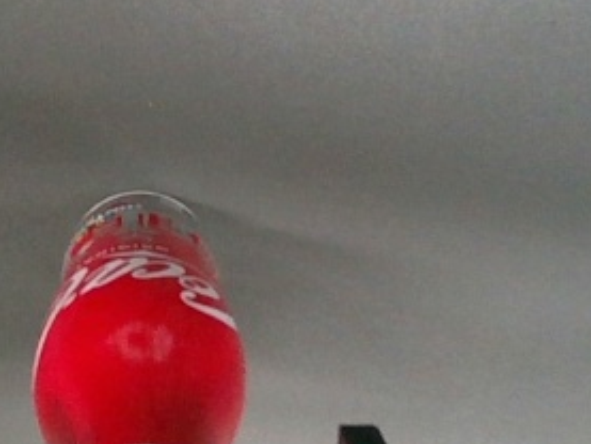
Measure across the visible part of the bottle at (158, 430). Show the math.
Physical size ~ 4.3 cm
Edges: (41, 430), (235, 430)
Size in the image = 235 - 41 = 194 px
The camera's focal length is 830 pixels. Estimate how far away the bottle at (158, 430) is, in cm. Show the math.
Distance = focal length * physical size / size in the image = 830 * 4.3 / 194 = 18.4 cm
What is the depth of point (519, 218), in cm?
31.0
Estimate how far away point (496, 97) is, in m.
0.30
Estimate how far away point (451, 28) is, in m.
0.30
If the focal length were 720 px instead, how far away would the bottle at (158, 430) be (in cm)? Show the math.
Distance = focal length * physical size / size in the image = 720 * 4.3 / 194 = 16.0 cm
